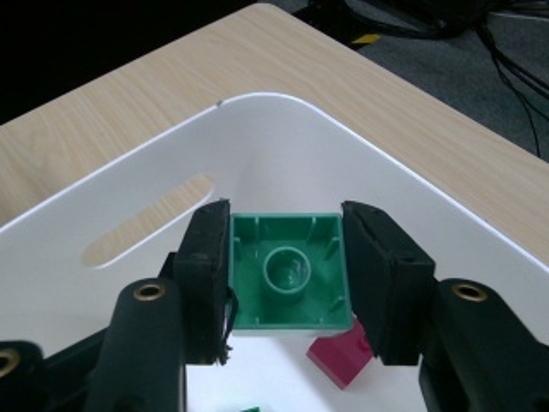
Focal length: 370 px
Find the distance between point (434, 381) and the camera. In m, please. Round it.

0.07 m

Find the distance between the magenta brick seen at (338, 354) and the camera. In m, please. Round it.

0.23 m

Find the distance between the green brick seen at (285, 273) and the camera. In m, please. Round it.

0.10 m

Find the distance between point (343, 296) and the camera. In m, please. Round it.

0.09 m

